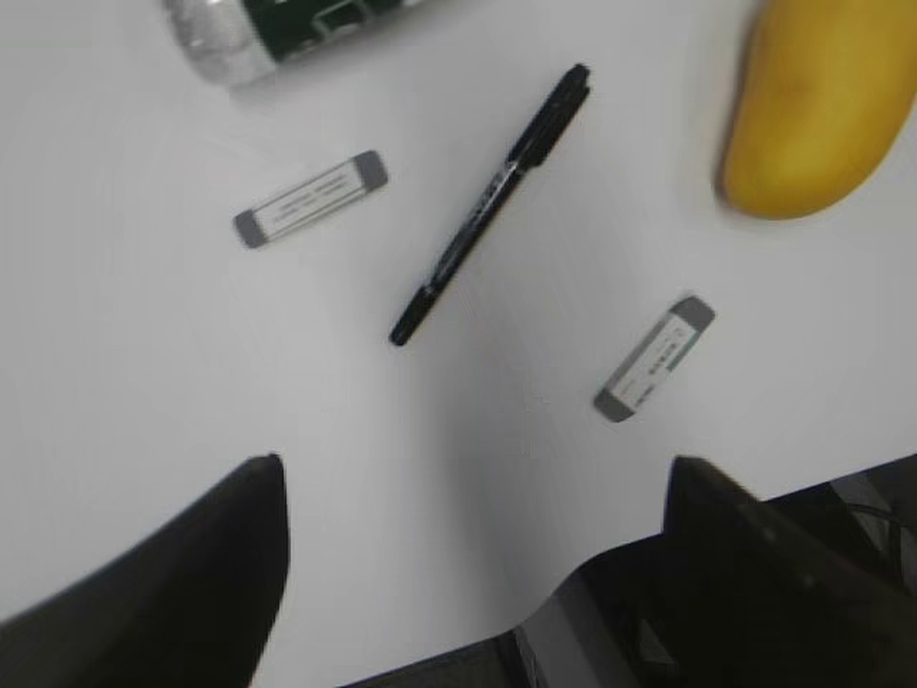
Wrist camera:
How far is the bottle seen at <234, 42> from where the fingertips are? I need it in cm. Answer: I'd put it at 21.1 centimetres.
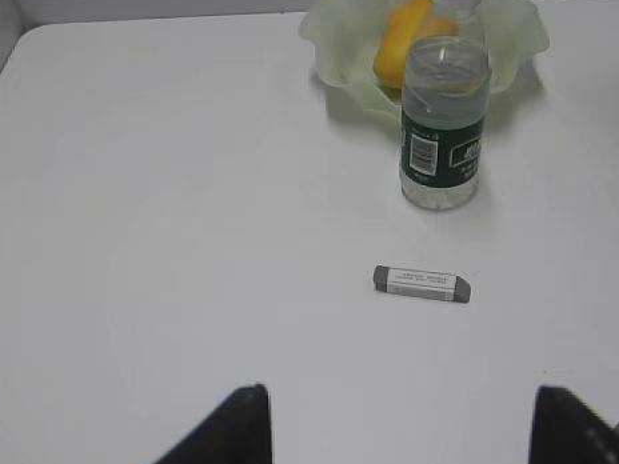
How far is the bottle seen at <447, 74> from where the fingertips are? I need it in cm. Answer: I'd put it at 33.0 centimetres.
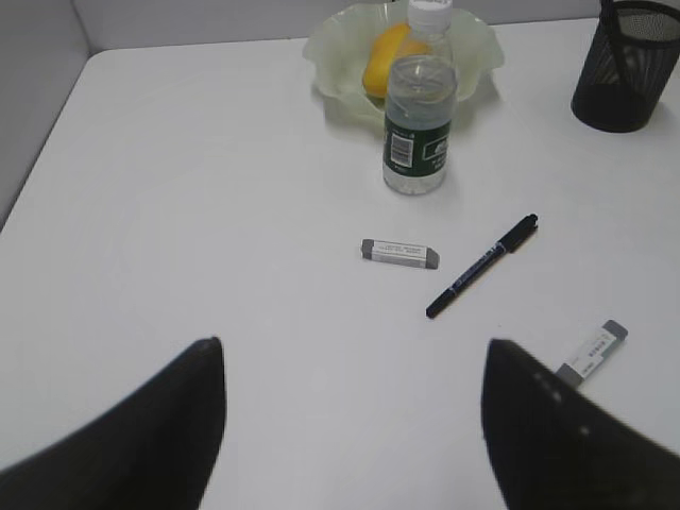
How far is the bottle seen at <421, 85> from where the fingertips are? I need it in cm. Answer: I'd put it at 33.2 centimetres.
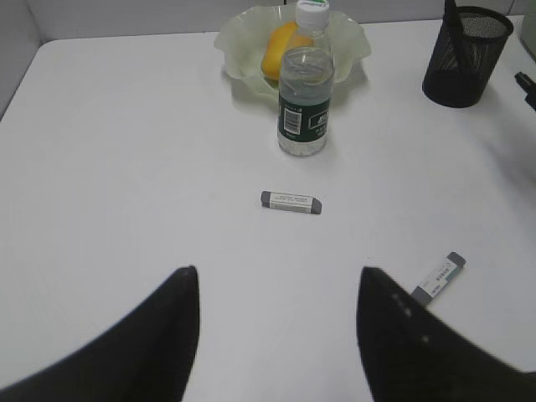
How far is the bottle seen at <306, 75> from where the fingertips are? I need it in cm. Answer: I'd put it at 32.9 centimetres.
